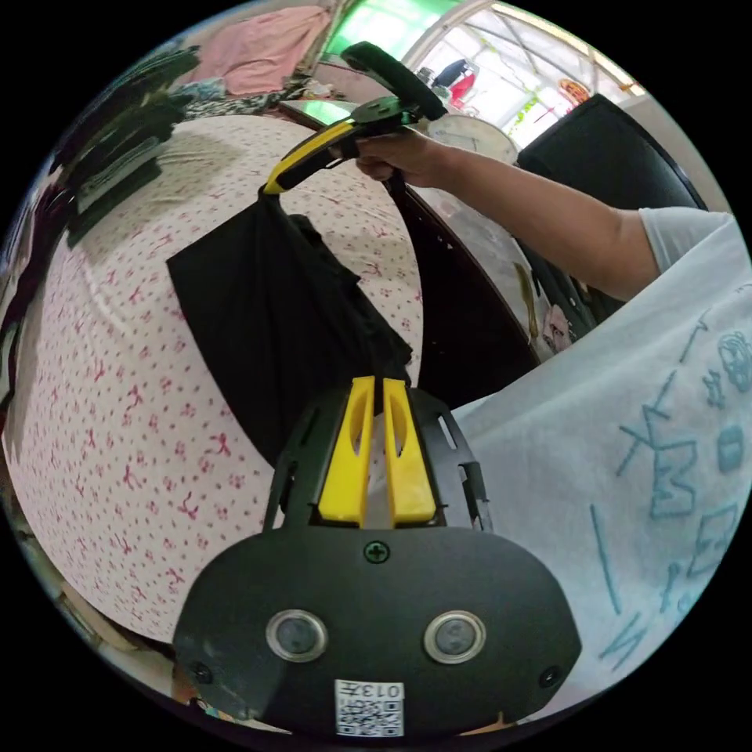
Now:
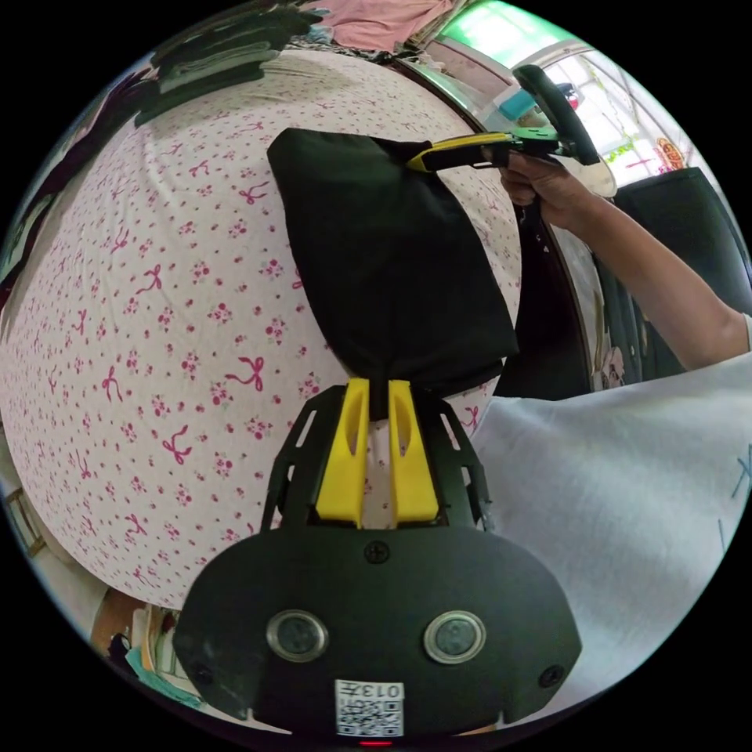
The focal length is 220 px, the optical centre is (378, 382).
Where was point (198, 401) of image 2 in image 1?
[193, 473]
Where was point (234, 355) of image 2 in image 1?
[206, 436]
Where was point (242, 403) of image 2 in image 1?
[221, 466]
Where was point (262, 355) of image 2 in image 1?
[223, 431]
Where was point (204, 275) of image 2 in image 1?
[169, 386]
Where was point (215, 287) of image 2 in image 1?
[178, 393]
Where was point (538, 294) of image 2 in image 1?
[455, 290]
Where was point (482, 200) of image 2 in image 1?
[369, 232]
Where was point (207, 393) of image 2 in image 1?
[197, 466]
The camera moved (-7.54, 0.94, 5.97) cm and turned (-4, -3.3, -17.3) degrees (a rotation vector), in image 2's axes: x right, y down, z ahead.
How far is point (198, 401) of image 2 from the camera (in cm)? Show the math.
Same point in image 1: (193, 473)
Lens distortion: too large to triangulate
Depth ≈ 13.6 cm
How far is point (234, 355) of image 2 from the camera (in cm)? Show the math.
Same point in image 1: (206, 436)
Lens distortion: too large to triangulate
Depth ≈ 14.6 cm
